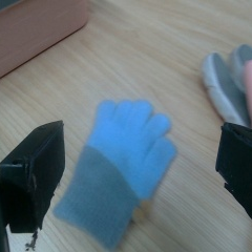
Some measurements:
Q1. distance from camera to the grey cuff at [99, 194], in mm?
A1. about 179 mm

Q2. How far does the spot at [135, 37] lie from the point of view of this shot, in mm?
A2. about 301 mm

Q3. Quick one: depth of the spot at [29, 110], in mm?
A3. about 236 mm

Q4. What's the depth of the spot at [175, 59] in this frame, in mm?
A4. about 281 mm

